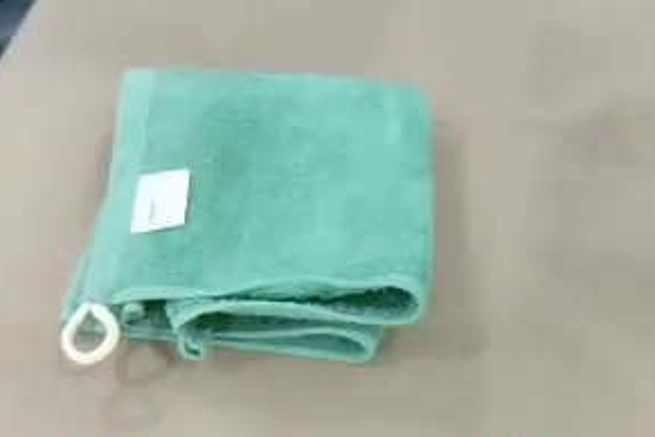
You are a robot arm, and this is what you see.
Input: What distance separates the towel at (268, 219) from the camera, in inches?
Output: The depth is 16.1 inches.
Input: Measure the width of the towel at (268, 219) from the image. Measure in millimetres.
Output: It measures about 176 millimetres.
